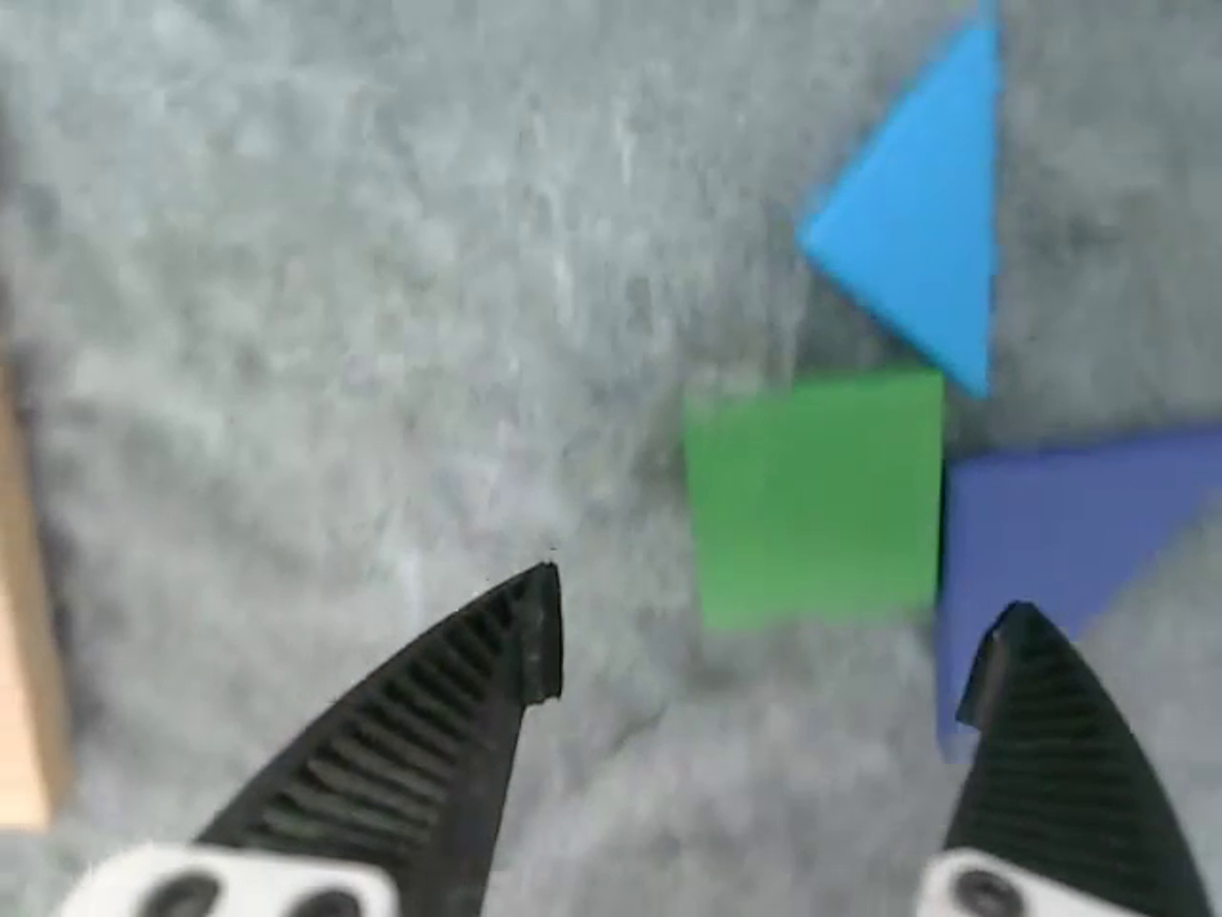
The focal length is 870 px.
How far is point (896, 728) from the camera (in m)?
0.15
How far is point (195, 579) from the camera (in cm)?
14.3
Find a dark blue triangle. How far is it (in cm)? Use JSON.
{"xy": [1070, 526], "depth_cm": 13.3}
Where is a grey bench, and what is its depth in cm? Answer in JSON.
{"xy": [289, 289], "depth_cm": 12.5}
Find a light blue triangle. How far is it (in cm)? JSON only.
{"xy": [925, 222], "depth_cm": 11.6}
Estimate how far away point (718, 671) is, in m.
0.15
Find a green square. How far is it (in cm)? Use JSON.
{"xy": [820, 497], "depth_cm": 12.9}
